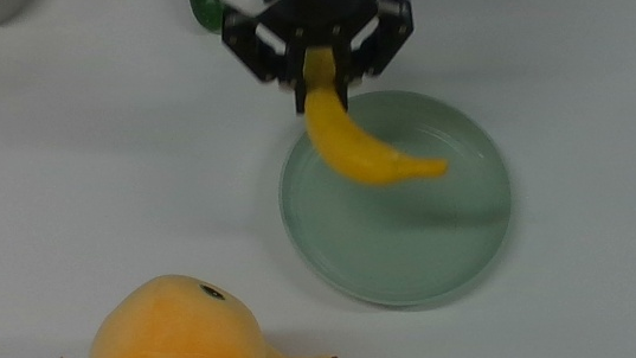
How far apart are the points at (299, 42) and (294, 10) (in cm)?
5.0
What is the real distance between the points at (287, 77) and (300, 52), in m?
0.034
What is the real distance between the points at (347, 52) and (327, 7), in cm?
7.0
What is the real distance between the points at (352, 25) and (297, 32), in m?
0.039
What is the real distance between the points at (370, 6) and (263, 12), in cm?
7.2
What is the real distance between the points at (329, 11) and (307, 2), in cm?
1.7
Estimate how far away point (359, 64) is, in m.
0.766
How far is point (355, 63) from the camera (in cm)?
76.7
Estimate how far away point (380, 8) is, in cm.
72.6
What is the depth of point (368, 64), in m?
0.759
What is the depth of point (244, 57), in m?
0.746
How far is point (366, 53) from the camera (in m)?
0.768
